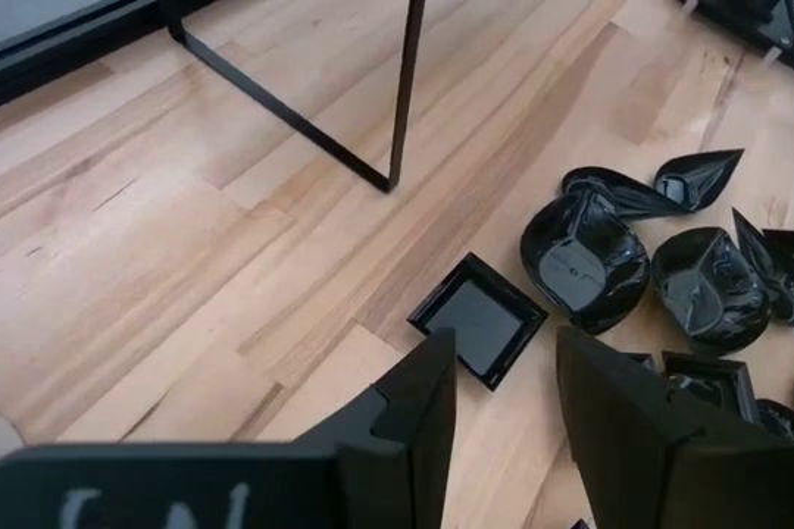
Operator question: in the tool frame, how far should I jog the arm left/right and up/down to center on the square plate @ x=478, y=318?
left by 0.004 metres, down by 0.069 metres
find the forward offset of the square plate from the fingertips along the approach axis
0.161 metres
